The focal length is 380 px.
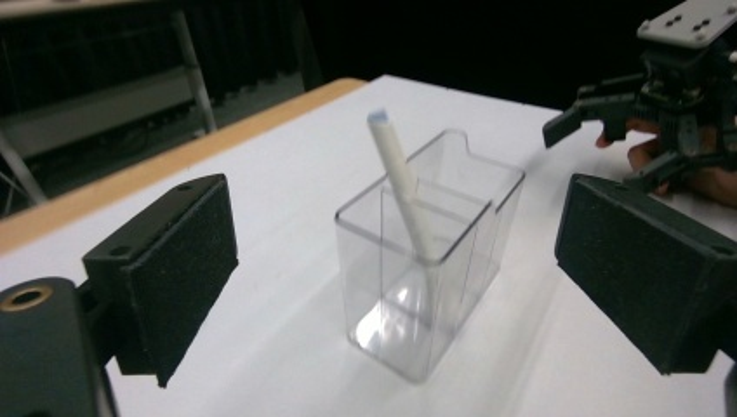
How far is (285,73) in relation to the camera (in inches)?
111.16

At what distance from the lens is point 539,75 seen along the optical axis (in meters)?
0.783

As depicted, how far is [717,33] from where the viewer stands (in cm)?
26.4

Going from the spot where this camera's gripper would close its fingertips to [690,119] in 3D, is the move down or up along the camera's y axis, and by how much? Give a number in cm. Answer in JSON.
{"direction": "up", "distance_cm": 7.2}

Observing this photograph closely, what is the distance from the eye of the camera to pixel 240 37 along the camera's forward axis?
94.51 inches

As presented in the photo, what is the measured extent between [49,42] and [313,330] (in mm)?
1841

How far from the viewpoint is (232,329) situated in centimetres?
26.2

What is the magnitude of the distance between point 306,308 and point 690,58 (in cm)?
33.6

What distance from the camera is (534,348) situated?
0.244 metres

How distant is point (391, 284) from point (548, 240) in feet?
0.653

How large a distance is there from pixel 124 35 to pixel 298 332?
1.921 meters

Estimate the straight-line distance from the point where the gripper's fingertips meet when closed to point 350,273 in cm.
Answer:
10.2

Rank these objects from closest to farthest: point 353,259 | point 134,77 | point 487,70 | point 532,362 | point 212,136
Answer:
point 353,259, point 532,362, point 212,136, point 487,70, point 134,77

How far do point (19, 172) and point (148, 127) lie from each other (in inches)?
34.62

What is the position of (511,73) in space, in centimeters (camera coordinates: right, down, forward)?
(31.7, -29.9, 83.2)

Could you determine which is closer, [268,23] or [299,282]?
[299,282]

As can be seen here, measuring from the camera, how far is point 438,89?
2.070 feet

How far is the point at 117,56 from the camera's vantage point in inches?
65.17

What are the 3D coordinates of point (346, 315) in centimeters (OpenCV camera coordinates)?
(-1.4, 6.7, 23.6)

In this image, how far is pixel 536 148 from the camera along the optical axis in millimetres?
456

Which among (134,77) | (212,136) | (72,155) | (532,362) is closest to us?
(532,362)

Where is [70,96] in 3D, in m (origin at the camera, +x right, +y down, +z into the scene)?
(-1.228, -0.463, 1.540)

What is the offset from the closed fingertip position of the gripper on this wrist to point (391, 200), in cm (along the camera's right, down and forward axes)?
(0.4, -0.7, 11.6)

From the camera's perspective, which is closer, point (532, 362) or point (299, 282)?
point (532, 362)

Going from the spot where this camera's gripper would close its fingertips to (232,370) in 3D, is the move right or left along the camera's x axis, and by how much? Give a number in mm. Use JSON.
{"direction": "left", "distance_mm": 96}

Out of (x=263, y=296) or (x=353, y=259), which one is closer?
(x=353, y=259)

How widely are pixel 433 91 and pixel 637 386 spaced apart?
1.666ft
